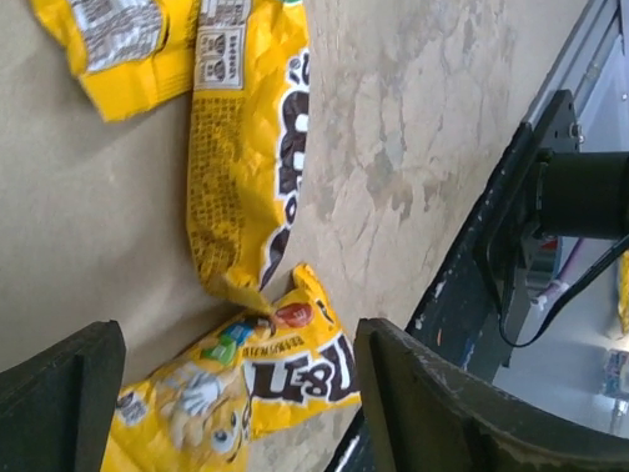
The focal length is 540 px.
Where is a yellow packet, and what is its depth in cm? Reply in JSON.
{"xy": [251, 48], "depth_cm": 15.2}
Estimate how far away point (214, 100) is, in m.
0.159
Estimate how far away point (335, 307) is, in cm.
25.3
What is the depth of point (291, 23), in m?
0.151
